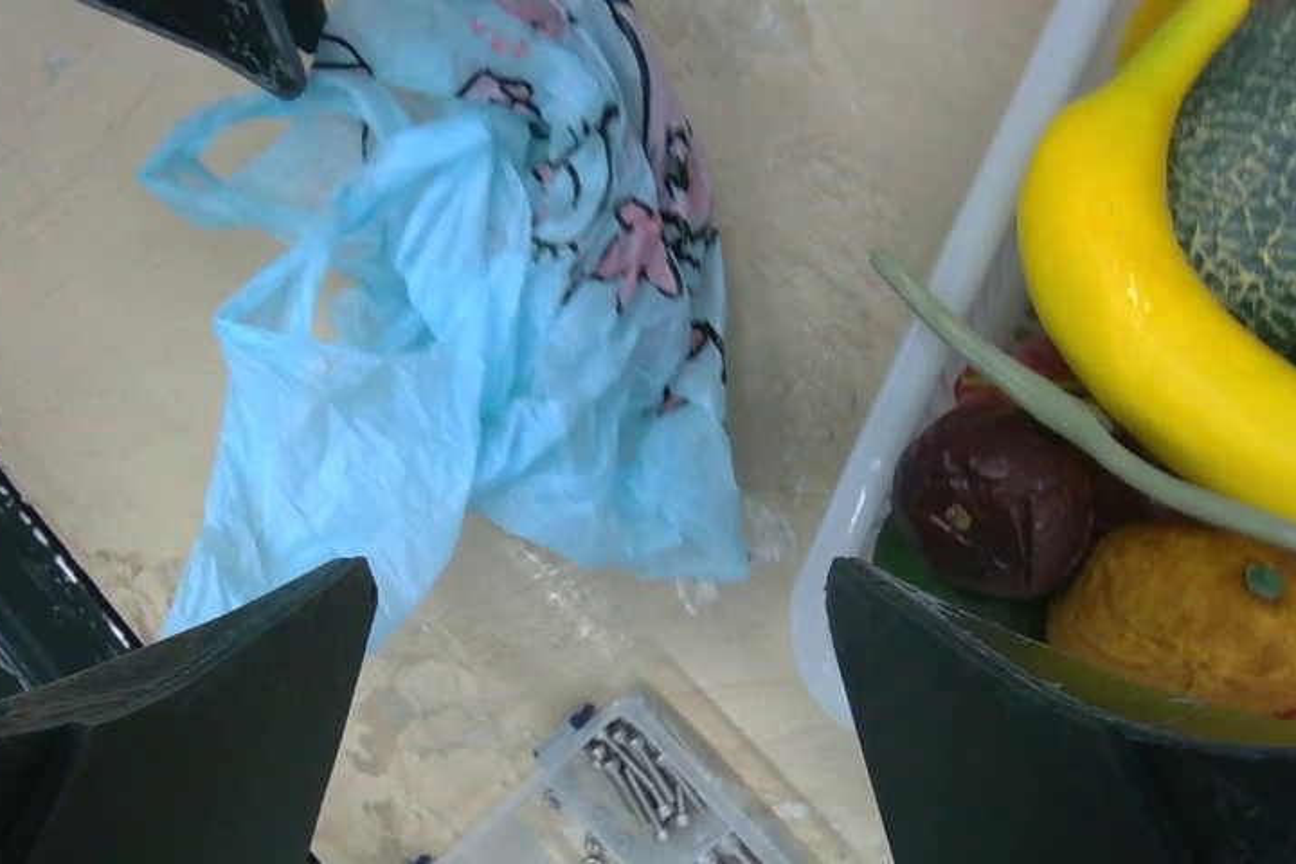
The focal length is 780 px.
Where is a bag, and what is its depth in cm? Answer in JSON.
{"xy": [510, 391], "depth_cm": 25.0}
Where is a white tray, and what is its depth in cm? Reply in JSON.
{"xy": [976, 283], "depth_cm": 21.9}
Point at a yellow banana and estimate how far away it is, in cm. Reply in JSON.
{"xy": [1246, 427], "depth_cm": 16.8}
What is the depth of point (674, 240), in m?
0.265
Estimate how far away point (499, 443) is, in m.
0.243
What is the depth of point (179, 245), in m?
0.392
